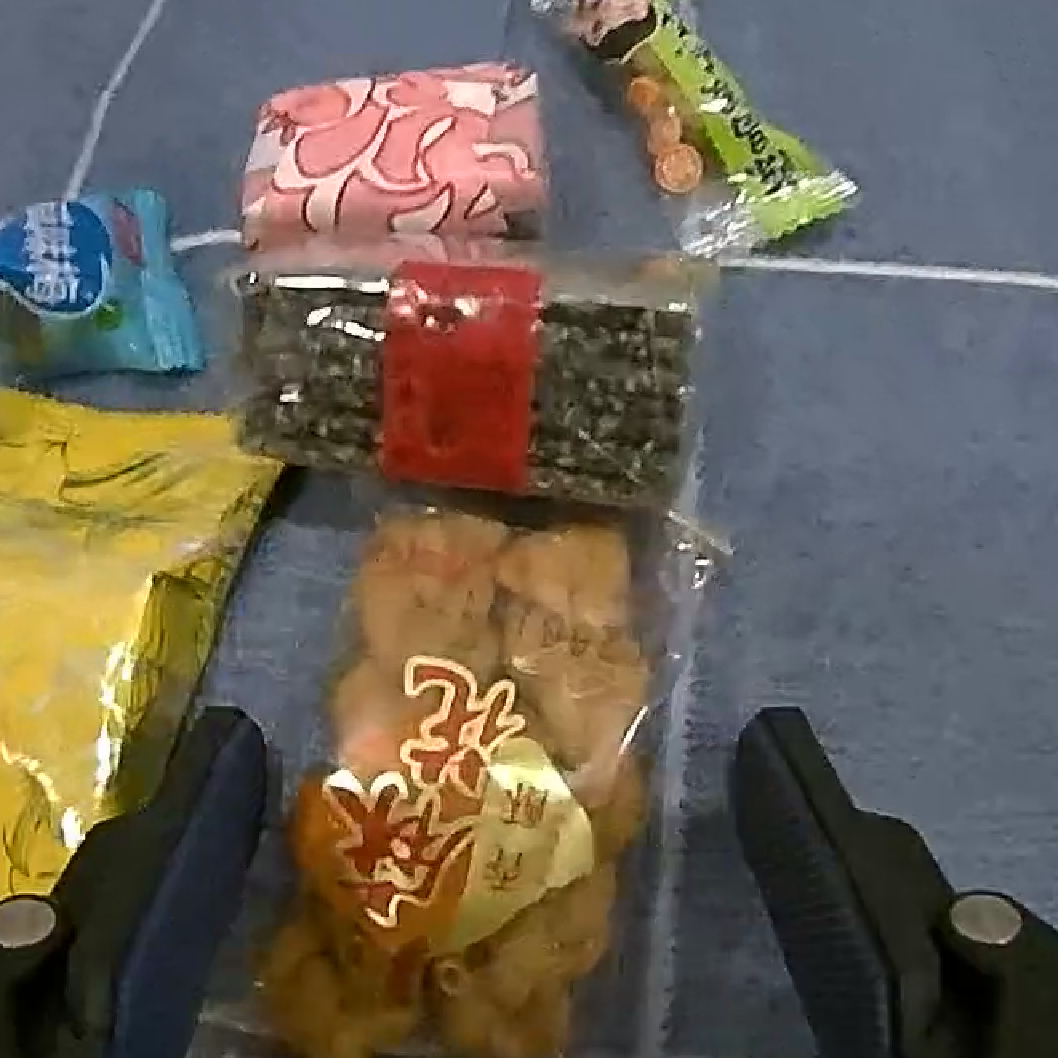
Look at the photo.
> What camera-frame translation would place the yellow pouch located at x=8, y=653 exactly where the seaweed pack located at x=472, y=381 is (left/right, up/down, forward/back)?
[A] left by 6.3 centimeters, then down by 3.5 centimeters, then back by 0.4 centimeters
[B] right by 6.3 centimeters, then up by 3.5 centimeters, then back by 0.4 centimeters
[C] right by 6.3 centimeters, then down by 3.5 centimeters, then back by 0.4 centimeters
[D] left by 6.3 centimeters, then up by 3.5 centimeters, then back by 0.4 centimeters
B
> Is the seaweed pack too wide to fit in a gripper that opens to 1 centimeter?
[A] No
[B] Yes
B
